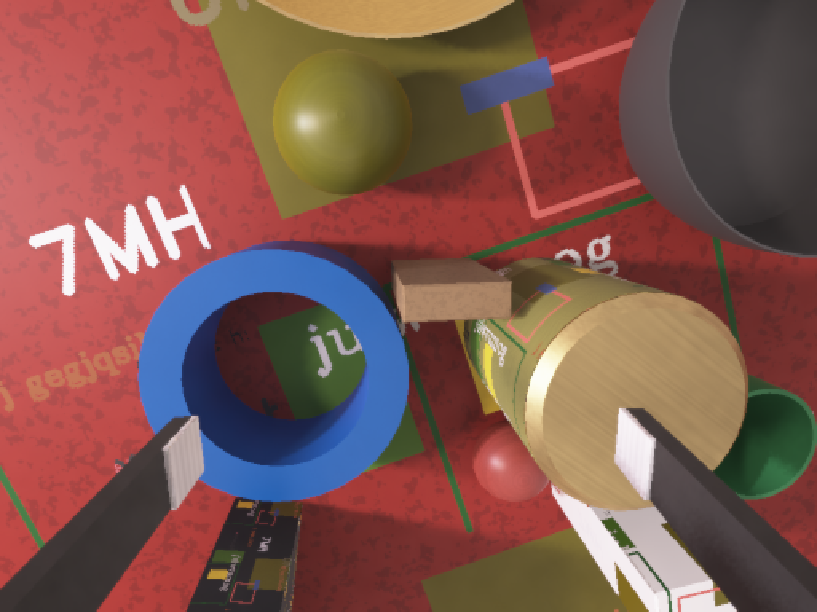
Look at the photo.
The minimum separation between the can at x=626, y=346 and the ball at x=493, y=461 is 0.9cm.
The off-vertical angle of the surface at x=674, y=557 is 0 deg.
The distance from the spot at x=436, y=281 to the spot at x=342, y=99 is 7.4cm.
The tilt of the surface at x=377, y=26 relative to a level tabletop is 43 deg.
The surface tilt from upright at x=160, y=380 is 90 deg.
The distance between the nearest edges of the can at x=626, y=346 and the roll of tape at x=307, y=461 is 3.2cm.
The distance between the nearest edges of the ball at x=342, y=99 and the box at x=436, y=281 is 3.5cm.
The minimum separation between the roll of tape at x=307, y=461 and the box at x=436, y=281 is 0.5cm.
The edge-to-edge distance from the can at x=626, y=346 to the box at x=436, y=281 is 0.4cm.
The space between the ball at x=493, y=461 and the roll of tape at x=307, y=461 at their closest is 4.8cm.
